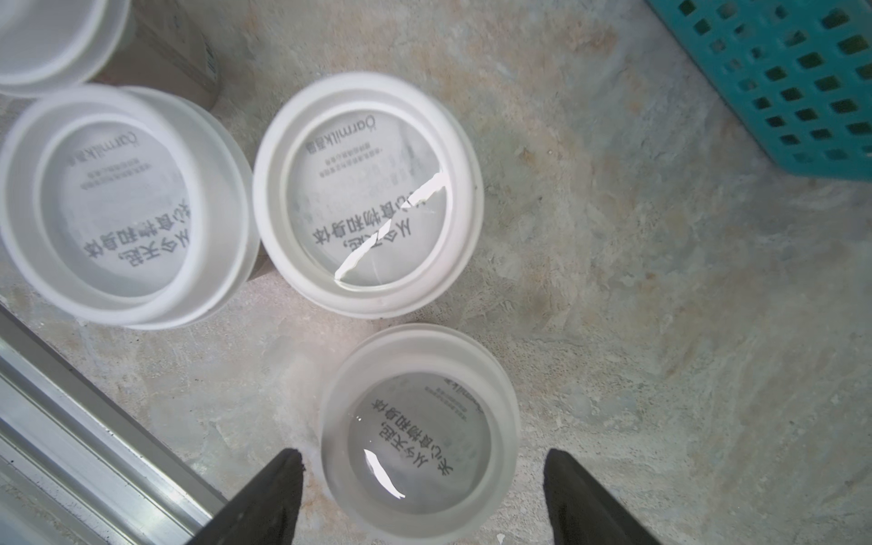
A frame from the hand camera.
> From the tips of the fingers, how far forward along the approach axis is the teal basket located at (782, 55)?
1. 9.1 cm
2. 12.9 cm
1
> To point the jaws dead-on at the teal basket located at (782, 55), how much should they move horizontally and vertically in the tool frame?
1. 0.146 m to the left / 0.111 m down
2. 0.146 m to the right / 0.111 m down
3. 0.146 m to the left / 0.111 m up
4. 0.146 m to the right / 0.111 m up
4
